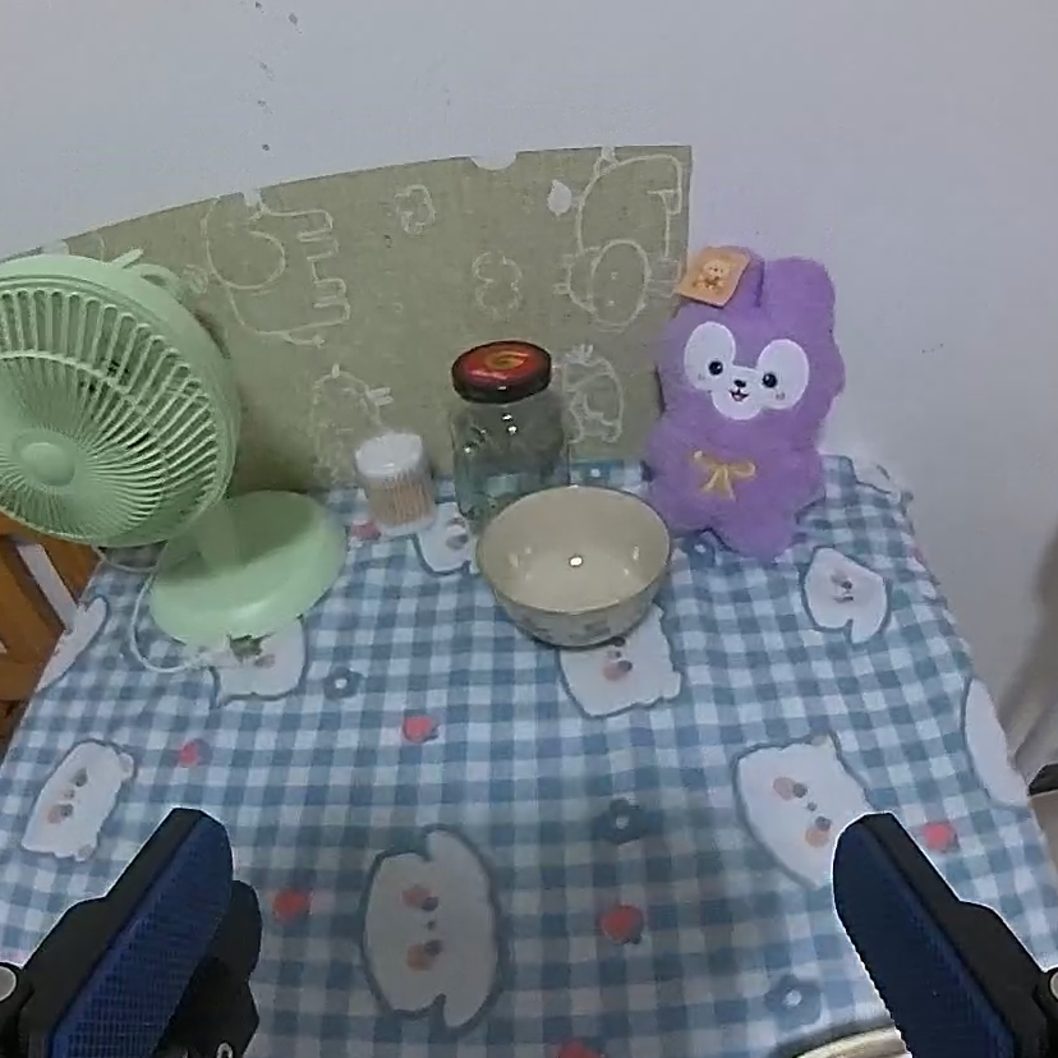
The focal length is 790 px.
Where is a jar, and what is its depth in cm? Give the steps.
Location: (505, 419)
Edge pixels: (452, 438), (564, 430)
Size in the image = sqrt((564 - 452)^2 + (438 - 430)^2) = 112 px
Real size ≈ 8.2 cm
Distance = focal length * real size / size in the image = 790 * 8.2 / 112 = 57.8 cm
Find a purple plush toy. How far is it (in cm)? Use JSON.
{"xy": [745, 373], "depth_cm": 51.6}
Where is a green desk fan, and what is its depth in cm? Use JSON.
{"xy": [78, 396], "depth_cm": 36.1}
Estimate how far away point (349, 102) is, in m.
0.454
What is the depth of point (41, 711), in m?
0.525
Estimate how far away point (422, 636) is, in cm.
55.1
